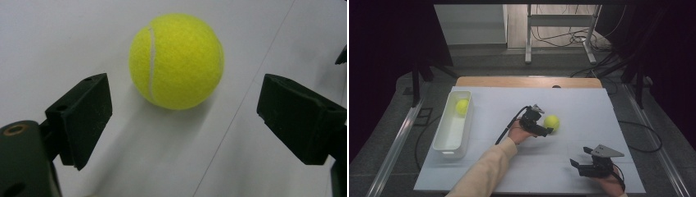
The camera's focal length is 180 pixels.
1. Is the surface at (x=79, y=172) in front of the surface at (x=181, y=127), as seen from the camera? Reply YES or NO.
YES
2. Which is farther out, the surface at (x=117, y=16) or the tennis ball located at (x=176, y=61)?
The surface at (x=117, y=16) is more distant.
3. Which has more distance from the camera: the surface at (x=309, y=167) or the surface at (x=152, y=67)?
The surface at (x=309, y=167) lies farther out.
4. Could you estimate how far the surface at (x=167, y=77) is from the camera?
The camera is 0.102 meters from the surface at (x=167, y=77).
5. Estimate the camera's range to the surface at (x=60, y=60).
It's about 0.151 meters away.
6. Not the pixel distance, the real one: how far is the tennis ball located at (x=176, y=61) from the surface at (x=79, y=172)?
I get 0.096 meters.
